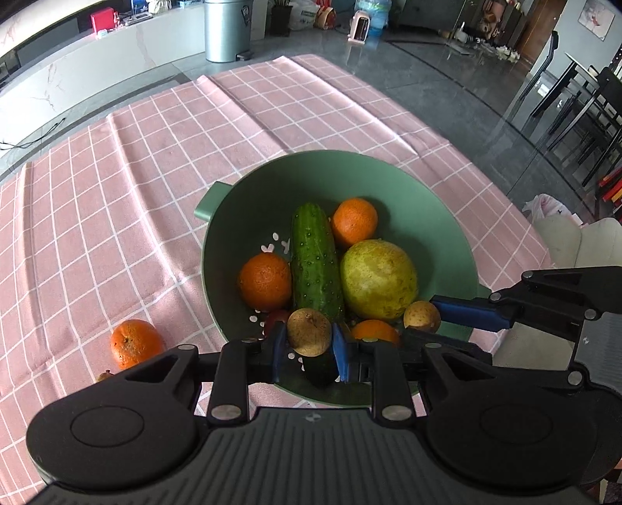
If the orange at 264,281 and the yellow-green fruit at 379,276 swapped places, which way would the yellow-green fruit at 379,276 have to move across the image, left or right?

left

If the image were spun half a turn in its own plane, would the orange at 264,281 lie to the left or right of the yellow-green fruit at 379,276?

right

